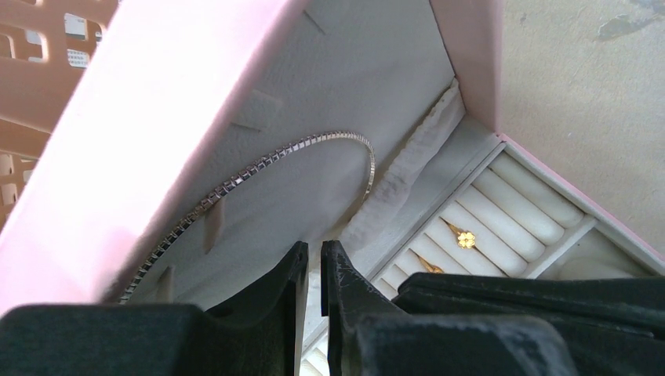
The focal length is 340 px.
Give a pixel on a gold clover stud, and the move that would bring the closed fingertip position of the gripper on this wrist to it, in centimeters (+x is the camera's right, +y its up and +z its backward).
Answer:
[466,238], offset (8.3, -0.3, -4.8)

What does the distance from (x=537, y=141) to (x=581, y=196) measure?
80 mm

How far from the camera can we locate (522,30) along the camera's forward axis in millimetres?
238

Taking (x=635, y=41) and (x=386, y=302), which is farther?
(x=635, y=41)

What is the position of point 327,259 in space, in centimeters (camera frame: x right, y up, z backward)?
(-0.4, -2.4, -12.0)

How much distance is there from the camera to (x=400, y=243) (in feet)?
0.692

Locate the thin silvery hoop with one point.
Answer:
(259,164)

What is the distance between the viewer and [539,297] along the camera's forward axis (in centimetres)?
7.9

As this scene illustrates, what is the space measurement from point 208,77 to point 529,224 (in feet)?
0.626

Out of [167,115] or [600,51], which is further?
[600,51]

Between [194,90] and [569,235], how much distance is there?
20.8 centimetres

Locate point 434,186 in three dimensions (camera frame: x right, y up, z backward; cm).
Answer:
(5.8, 0.3, -19.9)

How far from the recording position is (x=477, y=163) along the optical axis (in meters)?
0.193

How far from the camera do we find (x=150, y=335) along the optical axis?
31mm

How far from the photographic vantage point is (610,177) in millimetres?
253

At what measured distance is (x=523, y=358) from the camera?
3.1 centimetres

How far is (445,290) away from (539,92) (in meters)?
0.219

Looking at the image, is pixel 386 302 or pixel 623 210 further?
pixel 623 210

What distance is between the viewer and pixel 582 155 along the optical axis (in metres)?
0.252
